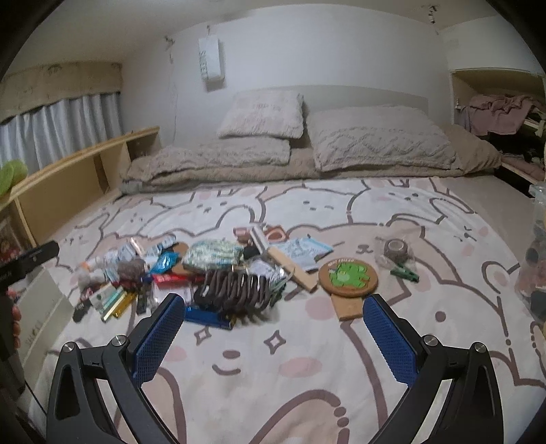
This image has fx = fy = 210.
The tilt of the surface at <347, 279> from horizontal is 7°.
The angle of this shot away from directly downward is 62°.
